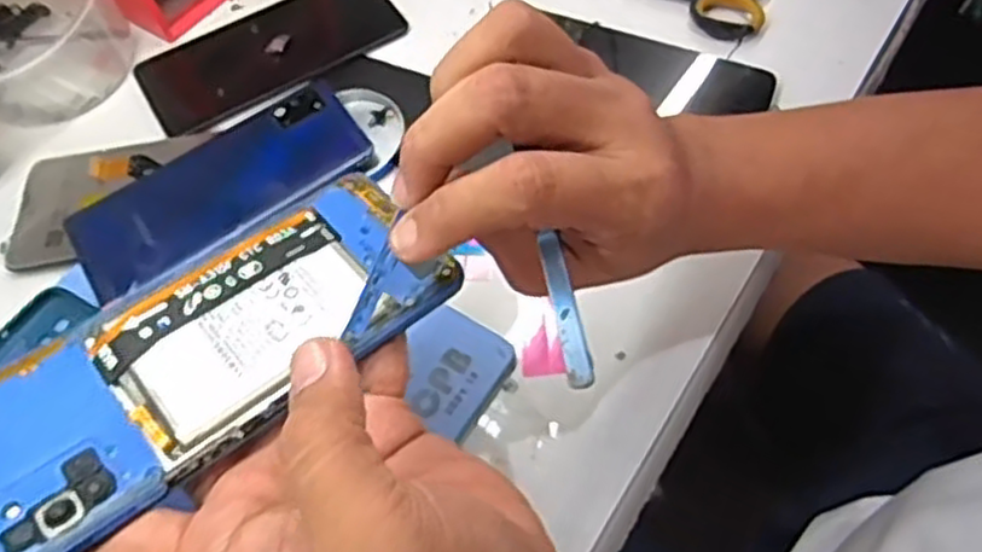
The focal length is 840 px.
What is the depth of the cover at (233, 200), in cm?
45.7
